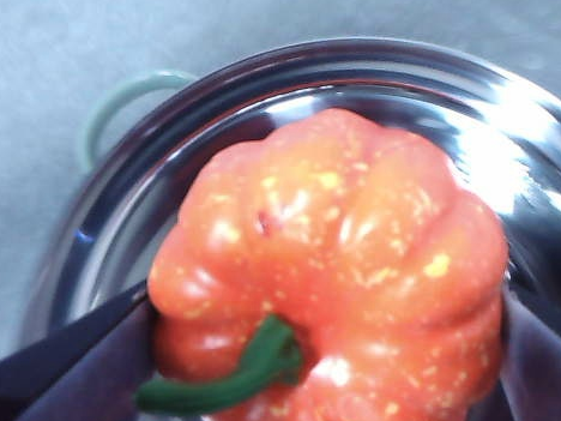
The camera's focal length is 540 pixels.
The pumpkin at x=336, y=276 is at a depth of 108 mm.
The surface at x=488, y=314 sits 114 mm from the camera.
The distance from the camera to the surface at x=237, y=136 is 242 mm.
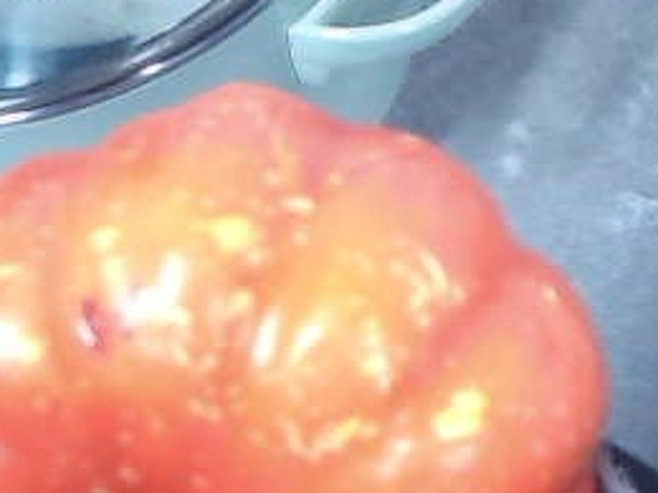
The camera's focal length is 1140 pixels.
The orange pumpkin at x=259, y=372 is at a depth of 98 mm.
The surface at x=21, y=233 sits 105 mm from the camera.
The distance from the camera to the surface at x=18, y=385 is 101 mm.
